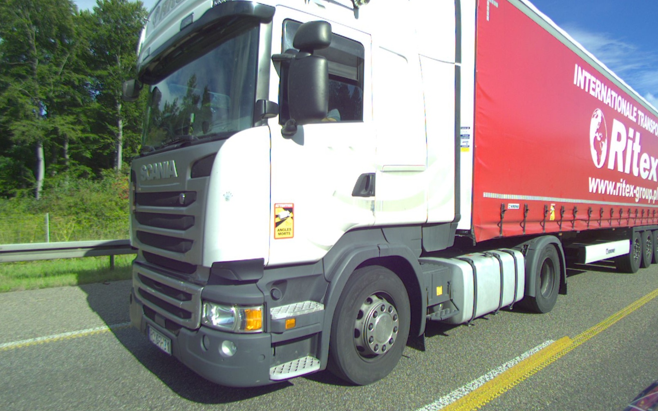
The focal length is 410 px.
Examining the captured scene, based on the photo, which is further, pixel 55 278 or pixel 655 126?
pixel 655 126

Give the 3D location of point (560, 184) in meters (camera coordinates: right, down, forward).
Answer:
(3.31, -0.30, 5.95)

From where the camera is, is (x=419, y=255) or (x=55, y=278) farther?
(x=55, y=278)

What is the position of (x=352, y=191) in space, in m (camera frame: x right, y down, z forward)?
(0.18, -0.11, 3.24)

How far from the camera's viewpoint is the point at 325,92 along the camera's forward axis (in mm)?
2764

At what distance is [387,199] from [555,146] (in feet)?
12.0

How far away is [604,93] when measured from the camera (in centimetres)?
738

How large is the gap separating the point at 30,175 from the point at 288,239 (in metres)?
50.5

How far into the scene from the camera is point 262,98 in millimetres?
2669

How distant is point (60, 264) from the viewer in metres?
9.82

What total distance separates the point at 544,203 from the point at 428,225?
250cm

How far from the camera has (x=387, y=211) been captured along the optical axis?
139 inches

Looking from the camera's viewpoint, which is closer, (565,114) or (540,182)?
(540,182)

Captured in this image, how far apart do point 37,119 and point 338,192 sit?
50734mm

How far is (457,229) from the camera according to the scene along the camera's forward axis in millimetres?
4329

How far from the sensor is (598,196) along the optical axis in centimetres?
725

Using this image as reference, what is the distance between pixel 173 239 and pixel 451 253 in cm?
307

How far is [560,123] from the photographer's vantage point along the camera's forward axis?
599cm

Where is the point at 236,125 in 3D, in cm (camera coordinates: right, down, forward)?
(-63, -52, 273)

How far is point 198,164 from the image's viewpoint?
300cm

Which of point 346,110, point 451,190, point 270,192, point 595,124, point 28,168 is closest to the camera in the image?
point 270,192

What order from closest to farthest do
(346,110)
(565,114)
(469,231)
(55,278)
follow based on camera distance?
(346,110), (469,231), (565,114), (55,278)

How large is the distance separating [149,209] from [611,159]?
8024 millimetres
